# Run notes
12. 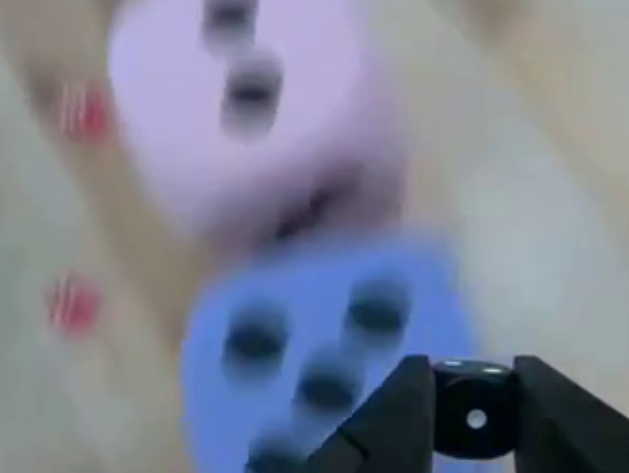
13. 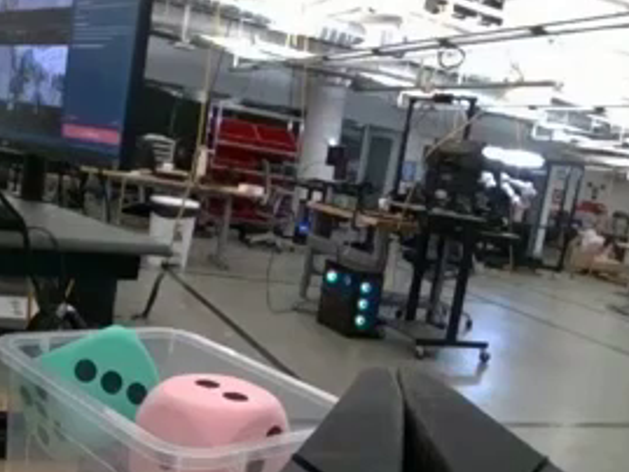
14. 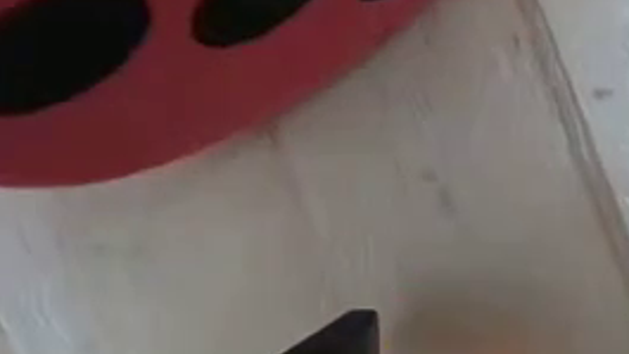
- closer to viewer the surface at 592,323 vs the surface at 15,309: the surface at 592,323
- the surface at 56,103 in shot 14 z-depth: 3.0 inches
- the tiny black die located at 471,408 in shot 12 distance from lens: 3.7 inches
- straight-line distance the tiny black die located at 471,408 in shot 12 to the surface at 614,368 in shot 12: 6.4 inches
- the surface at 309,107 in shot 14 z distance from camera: 4.7 inches
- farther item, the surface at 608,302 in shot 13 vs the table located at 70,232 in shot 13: the surface at 608,302 in shot 13
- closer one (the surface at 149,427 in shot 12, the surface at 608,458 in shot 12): the surface at 608,458 in shot 12
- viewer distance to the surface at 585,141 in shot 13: 264.5 inches
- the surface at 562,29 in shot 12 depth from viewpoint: 10.4 inches
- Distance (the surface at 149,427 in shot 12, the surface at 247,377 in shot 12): 4.0 inches
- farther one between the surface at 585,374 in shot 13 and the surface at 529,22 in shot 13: the surface at 529,22 in shot 13
